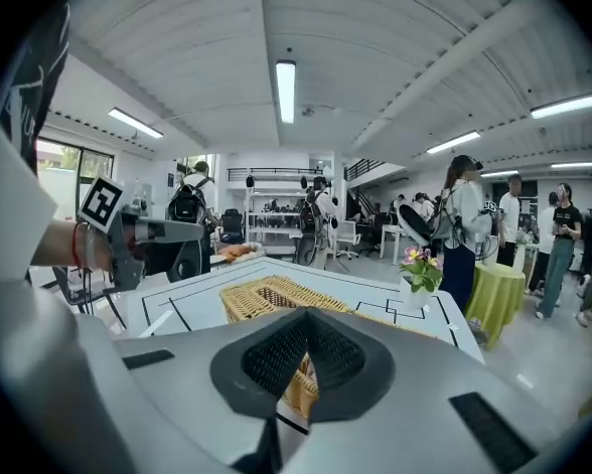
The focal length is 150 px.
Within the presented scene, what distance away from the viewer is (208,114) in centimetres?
223.7

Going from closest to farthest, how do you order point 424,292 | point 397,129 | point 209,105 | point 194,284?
point 424,292 < point 194,284 < point 209,105 < point 397,129

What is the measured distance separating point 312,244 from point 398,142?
3.50 m

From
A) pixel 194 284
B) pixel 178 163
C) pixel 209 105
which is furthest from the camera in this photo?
pixel 178 163

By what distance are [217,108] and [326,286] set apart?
10.965 feet

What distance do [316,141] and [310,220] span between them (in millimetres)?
2792

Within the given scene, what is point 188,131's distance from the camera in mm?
2634

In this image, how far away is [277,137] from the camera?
120.59 inches

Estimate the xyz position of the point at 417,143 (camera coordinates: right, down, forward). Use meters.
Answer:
(3.007, -2.353, 2.746)

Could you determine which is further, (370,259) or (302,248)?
(370,259)

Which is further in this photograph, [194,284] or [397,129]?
[397,129]

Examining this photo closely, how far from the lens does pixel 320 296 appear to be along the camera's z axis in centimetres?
24.4

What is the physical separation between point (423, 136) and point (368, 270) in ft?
10.93

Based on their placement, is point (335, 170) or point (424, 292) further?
point (335, 170)

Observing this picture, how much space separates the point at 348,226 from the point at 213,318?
337.3cm

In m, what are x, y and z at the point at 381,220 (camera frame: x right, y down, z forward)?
(2.184, -0.410, 3.544)

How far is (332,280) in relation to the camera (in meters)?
0.53

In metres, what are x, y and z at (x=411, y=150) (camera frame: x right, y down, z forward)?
(3.156, -2.400, 3.165)

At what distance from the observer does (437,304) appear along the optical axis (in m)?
0.31

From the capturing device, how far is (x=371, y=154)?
3.70 metres

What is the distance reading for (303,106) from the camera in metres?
2.21

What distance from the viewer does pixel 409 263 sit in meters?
0.31

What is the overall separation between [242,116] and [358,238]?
3667 mm
